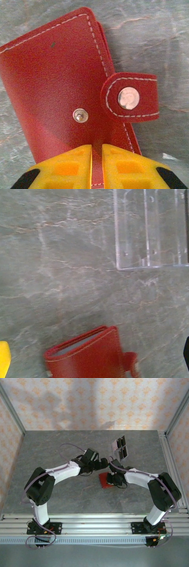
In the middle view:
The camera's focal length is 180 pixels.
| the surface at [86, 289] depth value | 185 millimetres |
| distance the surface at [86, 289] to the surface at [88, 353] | 62 millimetres |
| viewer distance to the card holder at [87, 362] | 159 millimetres |
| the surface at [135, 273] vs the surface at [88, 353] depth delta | 62 millimetres |
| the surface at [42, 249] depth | 163 millimetres |
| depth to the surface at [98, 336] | 166 millimetres |
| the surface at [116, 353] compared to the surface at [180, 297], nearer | The surface at [116, 353] |
